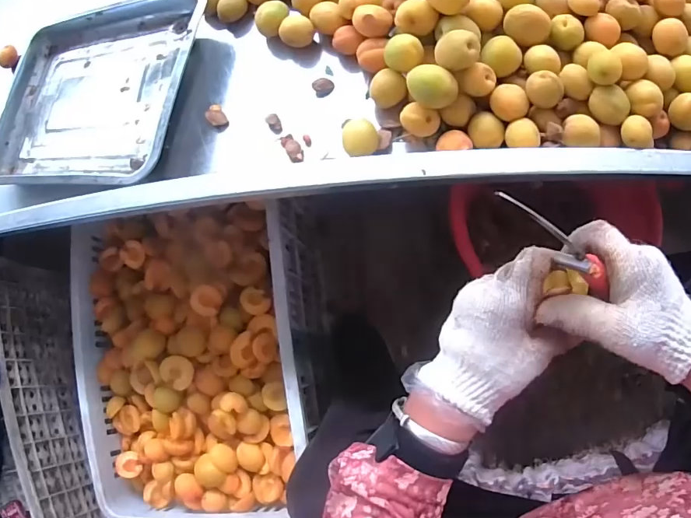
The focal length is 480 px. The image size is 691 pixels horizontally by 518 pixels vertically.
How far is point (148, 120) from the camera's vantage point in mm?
523

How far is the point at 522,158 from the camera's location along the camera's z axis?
1.333ft

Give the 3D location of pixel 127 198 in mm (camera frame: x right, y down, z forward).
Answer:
(-229, -64, 462)

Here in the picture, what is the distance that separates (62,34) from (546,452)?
1039 millimetres

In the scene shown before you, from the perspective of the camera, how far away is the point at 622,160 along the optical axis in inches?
15.00

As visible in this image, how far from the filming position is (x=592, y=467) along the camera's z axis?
538 mm

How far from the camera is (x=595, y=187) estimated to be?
2.246 ft

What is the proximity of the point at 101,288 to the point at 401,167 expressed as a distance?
542mm

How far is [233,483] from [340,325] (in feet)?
1.088

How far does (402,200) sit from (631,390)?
1.808 ft

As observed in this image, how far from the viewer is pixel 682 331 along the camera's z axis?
0.838 ft

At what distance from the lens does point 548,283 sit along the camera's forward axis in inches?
12.10

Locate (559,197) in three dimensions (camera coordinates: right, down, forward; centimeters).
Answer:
(34.7, -10.4, 72.1)

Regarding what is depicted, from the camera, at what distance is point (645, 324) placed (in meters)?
0.262

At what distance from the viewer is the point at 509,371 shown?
11.81 inches

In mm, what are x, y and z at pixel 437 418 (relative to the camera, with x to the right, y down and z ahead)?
(62, 109, 311)
